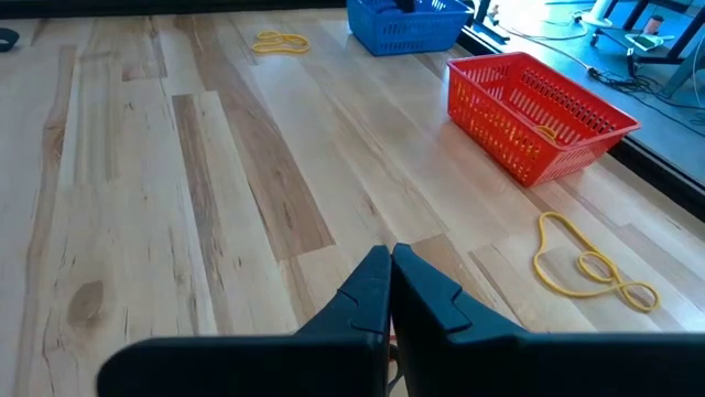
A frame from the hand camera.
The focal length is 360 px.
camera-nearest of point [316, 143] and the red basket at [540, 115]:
point [316, 143]
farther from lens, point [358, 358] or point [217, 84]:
point [217, 84]
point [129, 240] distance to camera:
0.238m
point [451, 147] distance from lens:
0.356m
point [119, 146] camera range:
0.301m
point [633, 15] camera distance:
3.037m
